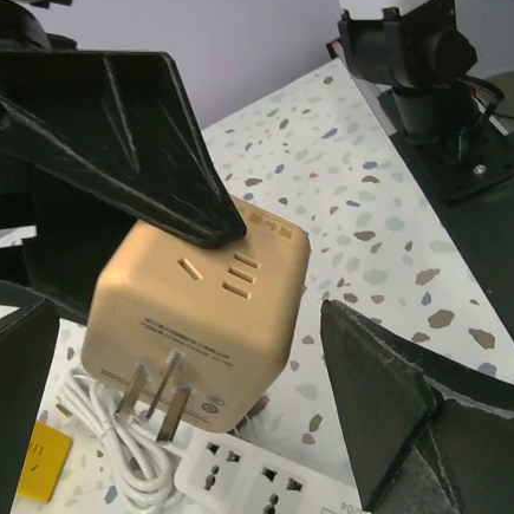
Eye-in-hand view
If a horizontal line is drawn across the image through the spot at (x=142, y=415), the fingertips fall above it.
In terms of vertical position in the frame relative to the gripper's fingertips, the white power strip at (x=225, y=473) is further down.
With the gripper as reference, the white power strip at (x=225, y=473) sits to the right.
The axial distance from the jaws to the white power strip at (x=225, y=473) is 0.7 cm.
